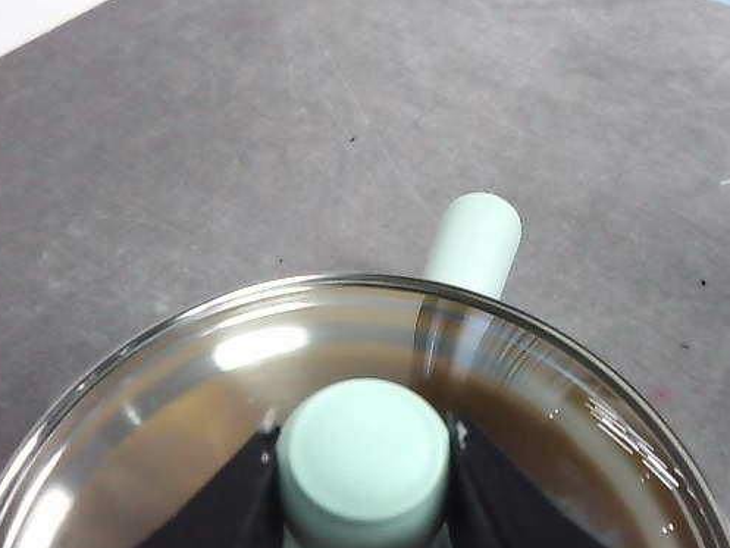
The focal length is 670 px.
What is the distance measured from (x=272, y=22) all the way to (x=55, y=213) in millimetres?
261

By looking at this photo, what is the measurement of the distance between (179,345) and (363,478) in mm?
86

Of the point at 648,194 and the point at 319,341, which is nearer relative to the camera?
the point at 319,341

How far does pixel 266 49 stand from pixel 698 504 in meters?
0.47

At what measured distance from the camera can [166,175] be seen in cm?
43.4

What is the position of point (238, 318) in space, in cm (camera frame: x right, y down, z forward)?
(-3.4, 1.2, 18.1)

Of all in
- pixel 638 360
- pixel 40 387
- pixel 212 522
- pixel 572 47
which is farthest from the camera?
pixel 572 47

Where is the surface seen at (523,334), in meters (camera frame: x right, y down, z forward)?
(0.043, 0.016, 0.181)

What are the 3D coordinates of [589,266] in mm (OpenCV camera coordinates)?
(132, -4, 393)

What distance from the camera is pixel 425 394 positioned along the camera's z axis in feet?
0.60

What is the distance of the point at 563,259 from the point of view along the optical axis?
397mm

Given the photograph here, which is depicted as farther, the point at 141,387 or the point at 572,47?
the point at 572,47

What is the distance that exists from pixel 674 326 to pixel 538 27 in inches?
12.61

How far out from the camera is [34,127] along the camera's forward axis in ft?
1.52

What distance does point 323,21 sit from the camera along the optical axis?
22.47 inches

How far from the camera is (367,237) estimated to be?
1.324ft

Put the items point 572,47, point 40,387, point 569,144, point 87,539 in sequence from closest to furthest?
point 87,539 < point 40,387 < point 569,144 < point 572,47

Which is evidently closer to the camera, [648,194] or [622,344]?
[622,344]

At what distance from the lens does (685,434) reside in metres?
0.32

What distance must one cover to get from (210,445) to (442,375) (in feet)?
0.21

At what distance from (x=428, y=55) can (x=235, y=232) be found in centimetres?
24.3

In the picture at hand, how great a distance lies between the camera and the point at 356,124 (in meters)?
0.48

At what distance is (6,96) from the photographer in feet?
1.59
